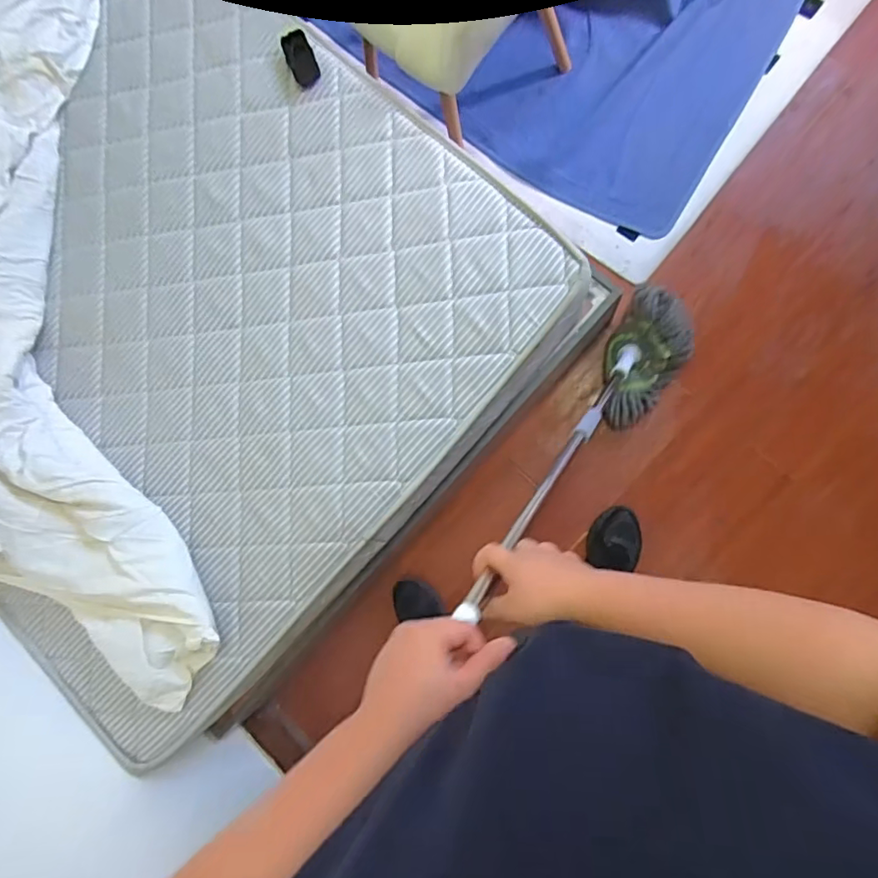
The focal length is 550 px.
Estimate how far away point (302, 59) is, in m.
1.065
